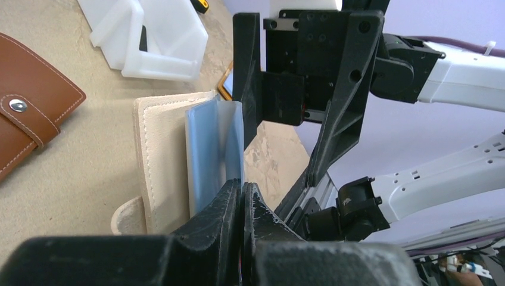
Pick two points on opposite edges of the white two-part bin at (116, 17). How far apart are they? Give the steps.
Physical span ≈ 13.6 cm
Edge pixels: (91, 40), (206, 40)
Apparent span = 206 - 91 = 115 px
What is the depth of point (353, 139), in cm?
21.2
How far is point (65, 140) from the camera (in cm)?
21.8
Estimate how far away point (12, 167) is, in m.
0.167
